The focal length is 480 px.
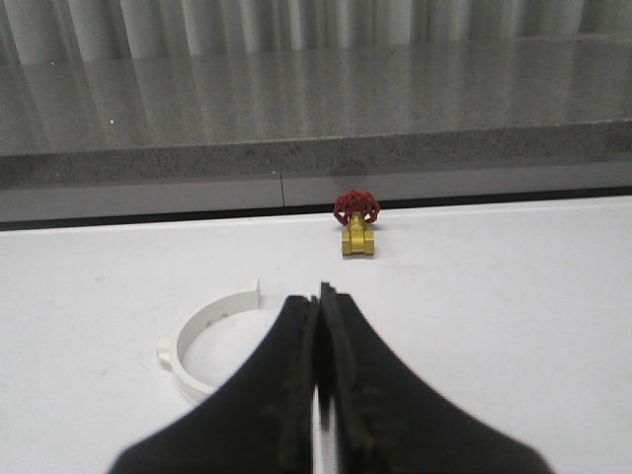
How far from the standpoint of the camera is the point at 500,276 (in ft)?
1.514

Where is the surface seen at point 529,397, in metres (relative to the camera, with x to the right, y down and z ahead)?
(0.146, 0.125, 0.335)

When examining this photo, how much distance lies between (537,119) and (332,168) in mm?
240

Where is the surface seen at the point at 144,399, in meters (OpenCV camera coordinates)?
(-0.126, 0.135, 0.356)

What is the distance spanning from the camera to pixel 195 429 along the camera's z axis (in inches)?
2.56

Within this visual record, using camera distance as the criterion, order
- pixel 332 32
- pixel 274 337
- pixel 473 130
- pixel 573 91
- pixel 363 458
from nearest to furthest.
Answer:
pixel 363 458
pixel 274 337
pixel 473 130
pixel 573 91
pixel 332 32

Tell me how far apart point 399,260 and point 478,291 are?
86 mm

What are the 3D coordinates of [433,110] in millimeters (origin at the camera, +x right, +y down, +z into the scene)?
(148, -134, 621)

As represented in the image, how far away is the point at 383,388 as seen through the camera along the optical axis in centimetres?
7.7

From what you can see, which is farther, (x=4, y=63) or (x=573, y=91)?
(x=4, y=63)

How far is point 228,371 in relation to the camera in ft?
1.235

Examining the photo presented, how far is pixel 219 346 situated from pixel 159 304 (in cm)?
8.9

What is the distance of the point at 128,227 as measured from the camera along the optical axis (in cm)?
59.7

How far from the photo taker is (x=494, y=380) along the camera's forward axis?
351 mm

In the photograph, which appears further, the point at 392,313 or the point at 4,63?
the point at 4,63

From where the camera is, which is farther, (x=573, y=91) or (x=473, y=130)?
(x=573, y=91)

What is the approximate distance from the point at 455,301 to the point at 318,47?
847mm

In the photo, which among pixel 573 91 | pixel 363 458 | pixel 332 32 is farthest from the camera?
pixel 332 32

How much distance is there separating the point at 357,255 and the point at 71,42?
99.0 centimetres

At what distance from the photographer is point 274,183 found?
1.922ft

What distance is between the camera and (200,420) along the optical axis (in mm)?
68

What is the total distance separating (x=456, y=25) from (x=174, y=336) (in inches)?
38.35

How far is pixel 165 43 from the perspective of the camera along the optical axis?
114.2cm
